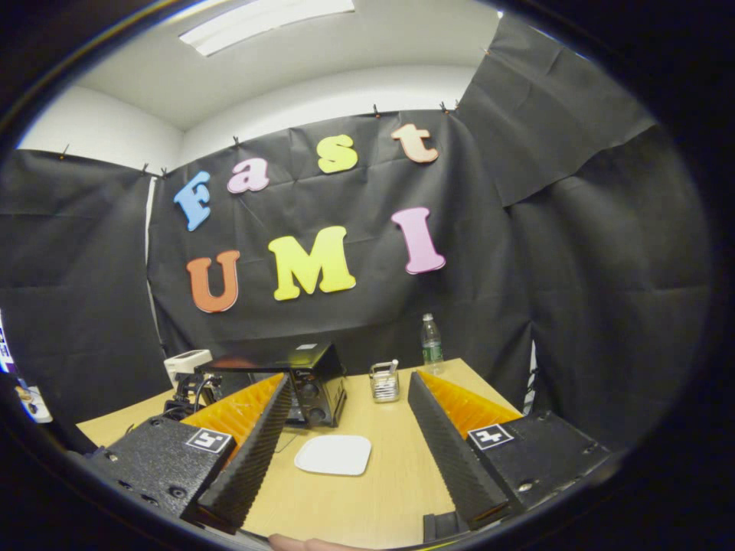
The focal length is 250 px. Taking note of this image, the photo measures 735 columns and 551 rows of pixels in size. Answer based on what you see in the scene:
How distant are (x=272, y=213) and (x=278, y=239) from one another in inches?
6.06

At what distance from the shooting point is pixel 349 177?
1089 millimetres

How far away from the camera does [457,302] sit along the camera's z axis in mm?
956

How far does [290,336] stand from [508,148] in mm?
1326

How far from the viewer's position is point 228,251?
106.1cm

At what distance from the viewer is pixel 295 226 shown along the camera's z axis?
3.517 ft

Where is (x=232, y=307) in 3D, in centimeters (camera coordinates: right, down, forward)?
(-62.9, 16.8, 102.1)

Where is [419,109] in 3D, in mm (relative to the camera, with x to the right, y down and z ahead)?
(337, -1114, 1128)

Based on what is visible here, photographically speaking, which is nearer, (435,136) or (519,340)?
(519,340)

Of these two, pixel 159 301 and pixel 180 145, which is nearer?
pixel 159 301

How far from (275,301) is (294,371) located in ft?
2.051

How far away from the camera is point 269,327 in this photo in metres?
1.000

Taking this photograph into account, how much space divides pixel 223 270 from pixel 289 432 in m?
0.915

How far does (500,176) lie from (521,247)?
1.231 feet

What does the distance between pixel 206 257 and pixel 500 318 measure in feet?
4.640

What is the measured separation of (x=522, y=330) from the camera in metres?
0.879

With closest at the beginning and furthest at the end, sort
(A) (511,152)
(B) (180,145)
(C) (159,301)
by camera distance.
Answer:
1. (A) (511,152)
2. (C) (159,301)
3. (B) (180,145)

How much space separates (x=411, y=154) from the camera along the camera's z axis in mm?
1076

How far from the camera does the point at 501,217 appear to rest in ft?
3.150

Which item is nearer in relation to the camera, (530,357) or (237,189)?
(530,357)

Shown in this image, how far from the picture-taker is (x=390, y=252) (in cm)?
101.4

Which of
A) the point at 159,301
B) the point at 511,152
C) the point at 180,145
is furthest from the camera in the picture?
the point at 180,145

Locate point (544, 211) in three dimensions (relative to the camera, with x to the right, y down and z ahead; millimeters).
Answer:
(657, -266, 703)
